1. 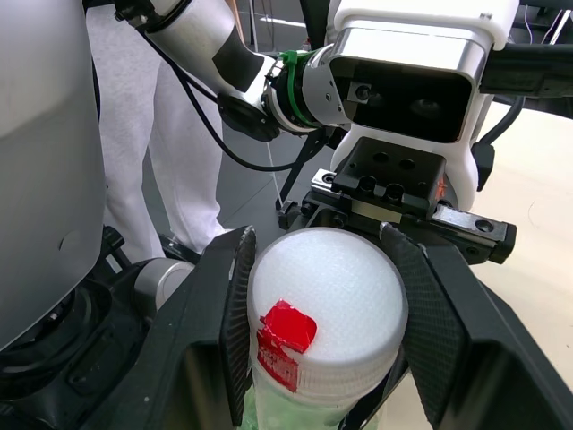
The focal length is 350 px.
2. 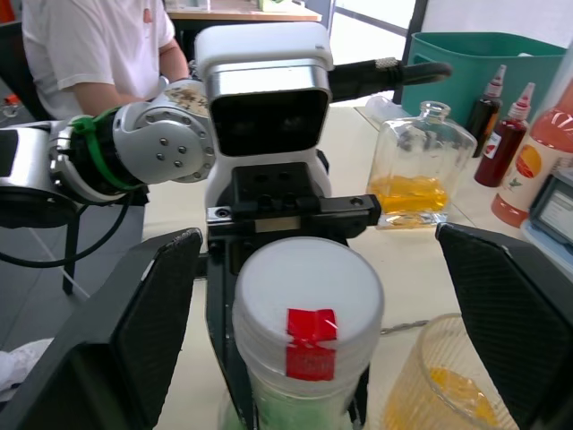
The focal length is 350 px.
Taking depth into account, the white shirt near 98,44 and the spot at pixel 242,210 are 89.0 centimetres apart.
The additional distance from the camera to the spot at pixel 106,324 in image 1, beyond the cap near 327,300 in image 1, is 27.8 centimetres.
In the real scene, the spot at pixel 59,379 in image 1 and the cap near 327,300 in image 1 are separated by 34.0 centimetres, point to point.
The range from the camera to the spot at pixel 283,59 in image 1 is 28.5 centimetres.
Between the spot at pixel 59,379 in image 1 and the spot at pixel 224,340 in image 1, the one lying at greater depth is the spot at pixel 59,379 in image 1.
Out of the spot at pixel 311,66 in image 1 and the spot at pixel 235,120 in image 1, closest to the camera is the spot at pixel 311,66 in image 1.
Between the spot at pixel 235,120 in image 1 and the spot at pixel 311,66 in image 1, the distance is 9.9 centimetres.
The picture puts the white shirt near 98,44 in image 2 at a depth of 81.8 centimetres.
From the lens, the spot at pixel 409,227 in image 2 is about 42.3 centimetres away.
